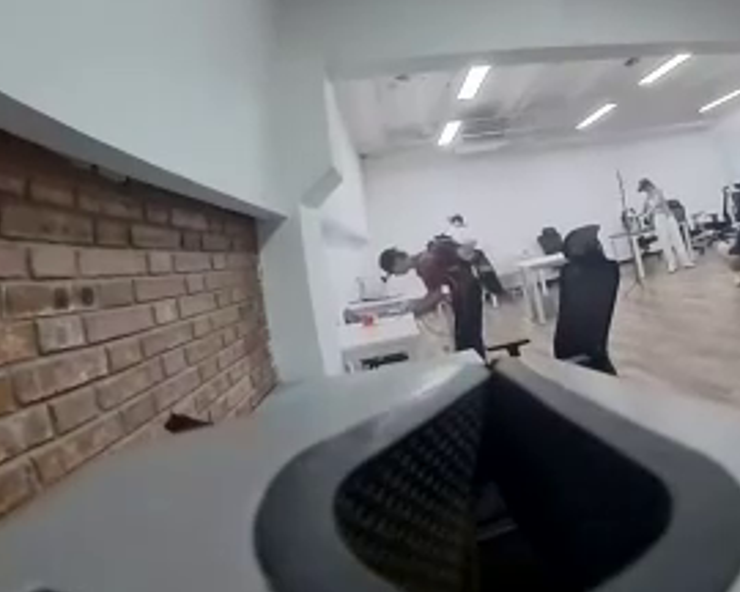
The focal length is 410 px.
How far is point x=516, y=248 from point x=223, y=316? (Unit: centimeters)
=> 358.4 cm
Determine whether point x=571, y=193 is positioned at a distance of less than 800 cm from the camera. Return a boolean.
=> True
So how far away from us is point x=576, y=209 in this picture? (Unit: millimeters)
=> 4134 mm
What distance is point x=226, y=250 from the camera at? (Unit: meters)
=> 1.376 m
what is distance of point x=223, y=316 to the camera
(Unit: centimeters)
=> 131.2 cm
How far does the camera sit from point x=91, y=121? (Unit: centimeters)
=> 53.3 cm
